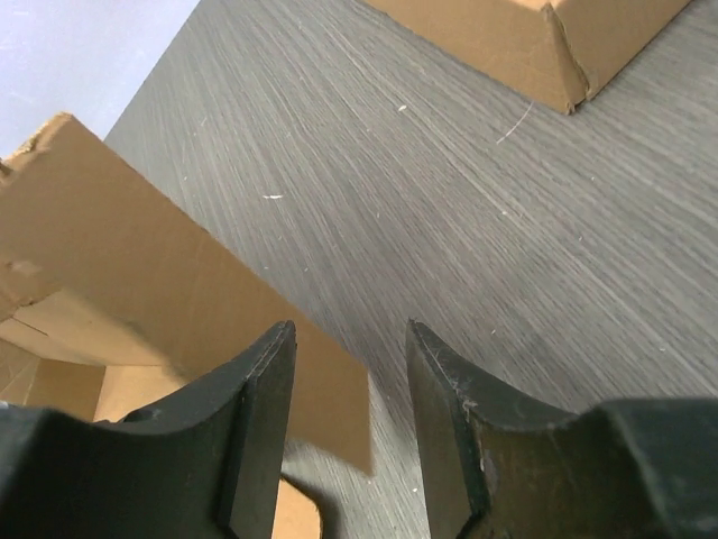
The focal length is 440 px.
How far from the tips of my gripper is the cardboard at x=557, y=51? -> around 14.2 centimetres
